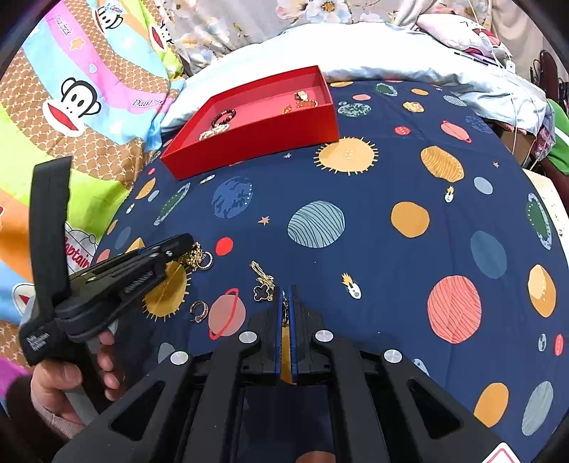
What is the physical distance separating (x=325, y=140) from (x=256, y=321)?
217 mm

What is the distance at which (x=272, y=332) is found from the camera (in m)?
0.09

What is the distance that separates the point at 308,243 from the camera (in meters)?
0.18

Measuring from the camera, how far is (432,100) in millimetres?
255

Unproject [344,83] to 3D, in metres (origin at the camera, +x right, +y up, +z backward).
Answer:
(0.114, 0.307, -0.342)

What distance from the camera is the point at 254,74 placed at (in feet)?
1.43

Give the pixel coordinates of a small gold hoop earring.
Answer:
(198, 308)

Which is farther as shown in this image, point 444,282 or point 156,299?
point 156,299

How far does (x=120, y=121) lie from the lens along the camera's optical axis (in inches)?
16.51

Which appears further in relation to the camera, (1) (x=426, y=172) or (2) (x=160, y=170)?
(2) (x=160, y=170)

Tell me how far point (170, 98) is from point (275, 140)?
0.57 m

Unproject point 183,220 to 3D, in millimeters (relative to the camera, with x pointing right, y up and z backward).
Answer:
(-120, 23, -240)

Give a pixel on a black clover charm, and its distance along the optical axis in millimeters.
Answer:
(262,292), 165 millimeters

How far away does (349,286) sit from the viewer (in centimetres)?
14.7

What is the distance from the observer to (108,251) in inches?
10.73

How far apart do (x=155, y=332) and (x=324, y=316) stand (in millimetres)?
157

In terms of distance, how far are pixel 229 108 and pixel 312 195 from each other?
35.3cm

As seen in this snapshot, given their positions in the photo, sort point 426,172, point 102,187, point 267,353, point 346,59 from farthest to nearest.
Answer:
1. point 346,59
2. point 102,187
3. point 426,172
4. point 267,353

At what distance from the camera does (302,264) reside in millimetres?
168
